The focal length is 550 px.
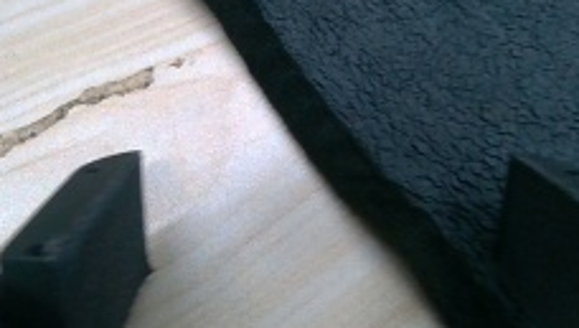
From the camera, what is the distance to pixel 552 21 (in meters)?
0.135

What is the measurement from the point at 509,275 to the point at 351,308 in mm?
28

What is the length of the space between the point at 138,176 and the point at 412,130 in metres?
0.061

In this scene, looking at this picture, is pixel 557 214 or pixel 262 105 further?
pixel 262 105

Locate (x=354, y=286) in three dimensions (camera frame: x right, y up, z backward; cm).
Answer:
(1.2, -2.3, -10.4)

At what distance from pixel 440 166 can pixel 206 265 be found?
0.052m

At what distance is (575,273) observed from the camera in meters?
0.075

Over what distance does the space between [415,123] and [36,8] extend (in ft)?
0.314

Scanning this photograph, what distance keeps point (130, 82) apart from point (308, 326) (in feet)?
0.218

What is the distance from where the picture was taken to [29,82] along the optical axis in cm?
12.3

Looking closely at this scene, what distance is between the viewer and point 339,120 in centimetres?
12.1

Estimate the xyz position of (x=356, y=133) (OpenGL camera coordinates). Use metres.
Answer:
(0.014, 0.007, -0.120)

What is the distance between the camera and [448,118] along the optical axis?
122 mm

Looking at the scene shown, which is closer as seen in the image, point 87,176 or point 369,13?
point 87,176

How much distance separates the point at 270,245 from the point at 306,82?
0.039 meters

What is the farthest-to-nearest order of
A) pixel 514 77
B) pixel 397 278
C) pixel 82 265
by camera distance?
pixel 514 77 → pixel 397 278 → pixel 82 265

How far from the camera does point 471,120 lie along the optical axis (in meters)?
0.121

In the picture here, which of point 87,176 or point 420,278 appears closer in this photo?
point 87,176

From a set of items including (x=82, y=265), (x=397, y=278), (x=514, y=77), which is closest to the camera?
(x=82, y=265)

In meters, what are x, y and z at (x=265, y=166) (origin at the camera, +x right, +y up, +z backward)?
(-0.005, 0.000, -0.115)

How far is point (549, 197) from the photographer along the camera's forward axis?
0.263ft

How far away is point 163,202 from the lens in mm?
111

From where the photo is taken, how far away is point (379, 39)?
13.1 cm
